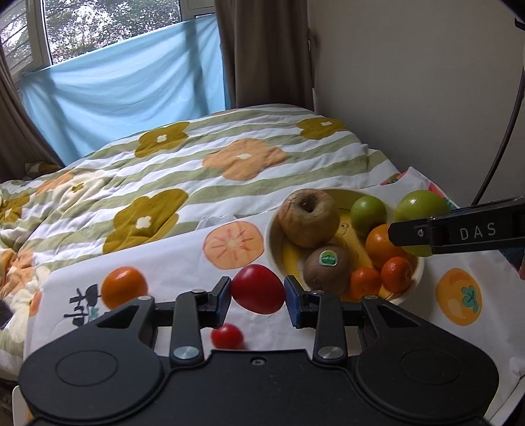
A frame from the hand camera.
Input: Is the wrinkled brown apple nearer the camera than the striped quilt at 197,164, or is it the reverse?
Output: The wrinkled brown apple, I think.
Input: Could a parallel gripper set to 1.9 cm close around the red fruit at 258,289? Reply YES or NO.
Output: NO.
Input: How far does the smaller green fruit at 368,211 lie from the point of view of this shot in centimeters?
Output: The camera is 29.1 cm from the smaller green fruit at 368,211.
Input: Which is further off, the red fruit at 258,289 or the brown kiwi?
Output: the brown kiwi
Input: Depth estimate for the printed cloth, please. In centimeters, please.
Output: About 23.6 cm.
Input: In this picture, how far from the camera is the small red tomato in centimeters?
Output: Its depth is about 22.0 cm.
